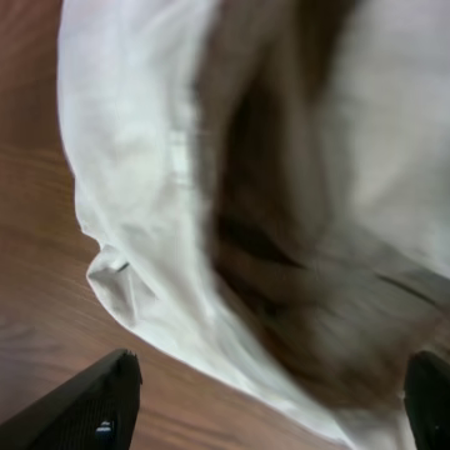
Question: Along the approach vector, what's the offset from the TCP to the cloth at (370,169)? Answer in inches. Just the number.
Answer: 4.5

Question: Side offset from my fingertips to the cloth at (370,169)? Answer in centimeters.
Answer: right 4.7

